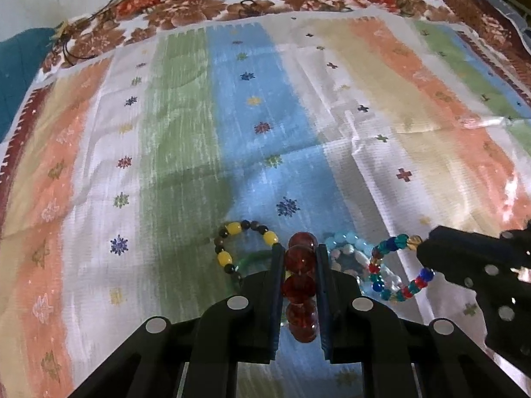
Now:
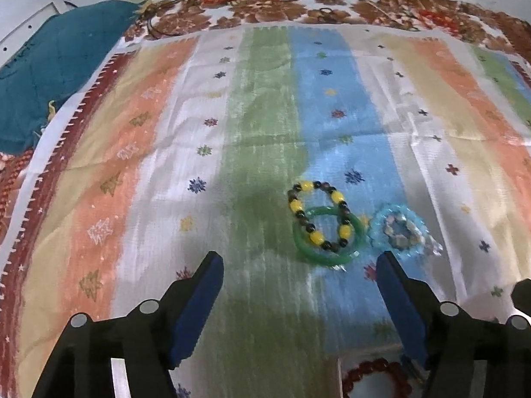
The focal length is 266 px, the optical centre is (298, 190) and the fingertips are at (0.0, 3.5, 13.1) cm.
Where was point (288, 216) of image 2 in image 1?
[219, 271]
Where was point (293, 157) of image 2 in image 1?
[215, 193]
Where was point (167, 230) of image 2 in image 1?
[100, 304]
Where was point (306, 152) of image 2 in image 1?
[229, 184]
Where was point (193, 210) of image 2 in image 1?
[119, 277]
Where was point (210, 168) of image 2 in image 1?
[129, 221]
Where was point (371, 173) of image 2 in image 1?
[307, 198]
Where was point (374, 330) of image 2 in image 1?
[337, 381]
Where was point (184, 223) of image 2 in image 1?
[113, 294]
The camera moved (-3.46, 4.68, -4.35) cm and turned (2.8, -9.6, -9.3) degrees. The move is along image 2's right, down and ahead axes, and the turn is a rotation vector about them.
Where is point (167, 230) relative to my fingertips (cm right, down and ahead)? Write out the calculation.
Match in image 1: (100, 304)
Lens distortion: too large to triangulate
Depth by eye ~ 25.4 cm
Right of the camera ~ -13.8 cm
Down from the camera ~ 4.2 cm
Offset = (right, down, depth) - fingertips = (-13.8, 4.2, 25.4) - (0.0, 3.5, 13.1) = (-13.8, 0.7, 12.3) cm
Between the fingers? no
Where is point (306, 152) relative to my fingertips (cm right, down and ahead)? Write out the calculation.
Match in image 1: (229, 184)
Lens distortion: small
Without the rotation = (229, 184) rotated by (-2.8, 9.6, 9.3) degrees = (276, 190)
Parallax in y = 190 - 152 = 38 px
Pixels from centre = 190 - 190 = 0 px
Depth = (focal length * move down - pixels from centre * move ahead) / parallax = (266 * 4.68 - 0 * (-4.35)) / 38 = (1244.88 - 0) / 38 = 1244.88 / 38 = 32.8 cm
Right of the camera = (x - centre x) * depth / focal length = (306 - 298) * 32.8 / 266 = 1.0 cm
Down from the camera = (y - centre y) * depth / focal length = (152 - 190) * 32.8 / 266 = -4.7 cm
Offset = (right, down, depth) - fingertips = (1.0, -4.7, 32.8) - (0.0, 3.5, 13.1) = (1.0, -8.2, 19.7) cm
Between the fingers? no
